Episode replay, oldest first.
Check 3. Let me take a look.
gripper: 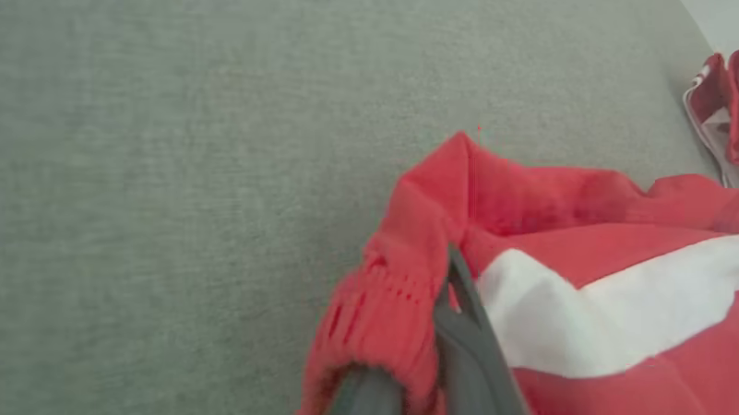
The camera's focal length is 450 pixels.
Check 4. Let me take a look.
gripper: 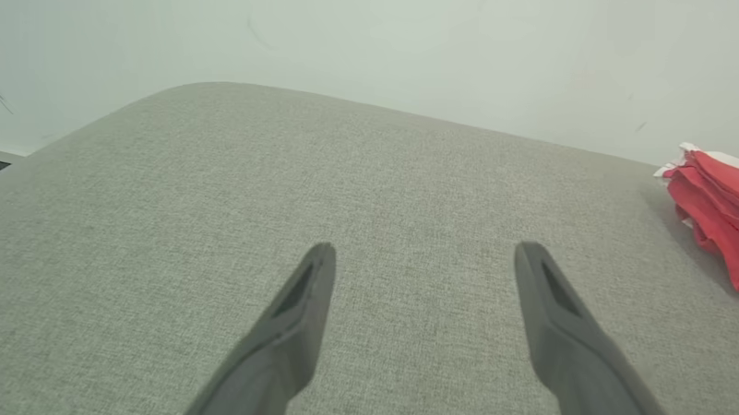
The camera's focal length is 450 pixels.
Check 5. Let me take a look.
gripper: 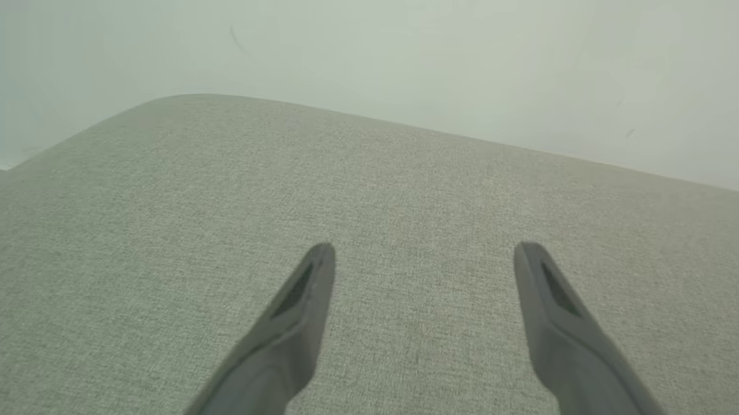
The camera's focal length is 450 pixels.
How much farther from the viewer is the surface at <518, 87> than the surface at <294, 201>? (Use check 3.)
About 8.6 cm
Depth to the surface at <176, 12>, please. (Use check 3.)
About 17.2 cm
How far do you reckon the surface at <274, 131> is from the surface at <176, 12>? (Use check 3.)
About 5.5 cm
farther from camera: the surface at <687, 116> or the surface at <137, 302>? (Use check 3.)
The surface at <687, 116>
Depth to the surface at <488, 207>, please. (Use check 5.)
About 33.4 cm
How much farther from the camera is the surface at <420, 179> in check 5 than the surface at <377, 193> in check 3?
18.8 cm
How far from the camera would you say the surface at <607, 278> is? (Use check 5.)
About 27.2 cm
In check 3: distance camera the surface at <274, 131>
About 16.9 cm
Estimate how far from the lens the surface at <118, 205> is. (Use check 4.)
About 30.1 cm
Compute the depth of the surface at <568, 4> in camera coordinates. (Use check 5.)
About 57.0 cm
